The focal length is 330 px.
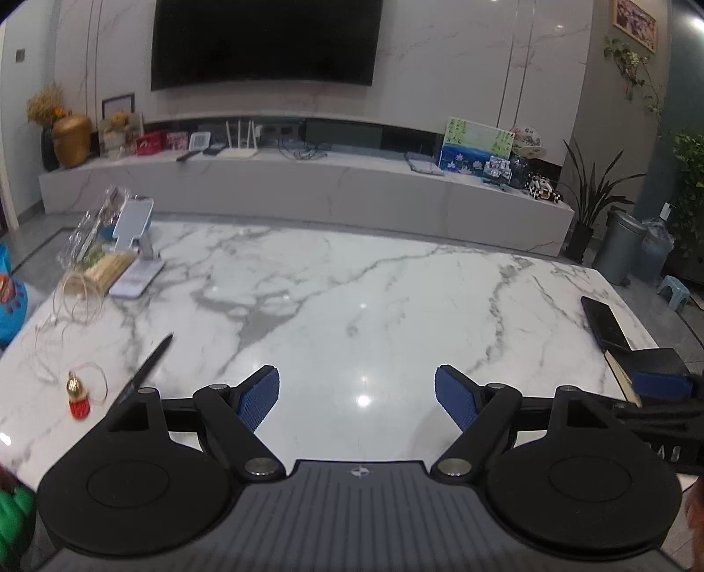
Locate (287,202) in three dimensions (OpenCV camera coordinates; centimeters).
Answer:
(-33.7, -43.5, 149.7)

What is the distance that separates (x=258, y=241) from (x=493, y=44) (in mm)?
1594

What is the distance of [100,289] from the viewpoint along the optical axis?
38.5 centimetres

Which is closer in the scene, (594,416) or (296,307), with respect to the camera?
(594,416)

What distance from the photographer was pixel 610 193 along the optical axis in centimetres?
151.7

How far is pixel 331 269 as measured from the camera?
1.722ft

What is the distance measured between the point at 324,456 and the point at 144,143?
1941mm

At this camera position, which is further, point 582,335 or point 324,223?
point 324,223

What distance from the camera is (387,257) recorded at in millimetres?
574

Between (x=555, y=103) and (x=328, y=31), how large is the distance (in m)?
1.254

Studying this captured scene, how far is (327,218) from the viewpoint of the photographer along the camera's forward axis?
154.5 centimetres

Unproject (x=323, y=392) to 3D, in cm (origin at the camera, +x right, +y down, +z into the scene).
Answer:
(-3.7, 10.4, 33.2)

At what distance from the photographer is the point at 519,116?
1429 mm

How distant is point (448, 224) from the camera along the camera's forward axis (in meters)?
1.554

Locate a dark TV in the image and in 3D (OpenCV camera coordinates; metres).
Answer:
(263, 39), at (-0.447, -1.198, 1.159)

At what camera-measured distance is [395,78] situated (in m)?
1.366

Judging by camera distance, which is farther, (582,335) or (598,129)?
(598,129)

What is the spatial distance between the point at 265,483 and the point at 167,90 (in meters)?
2.029
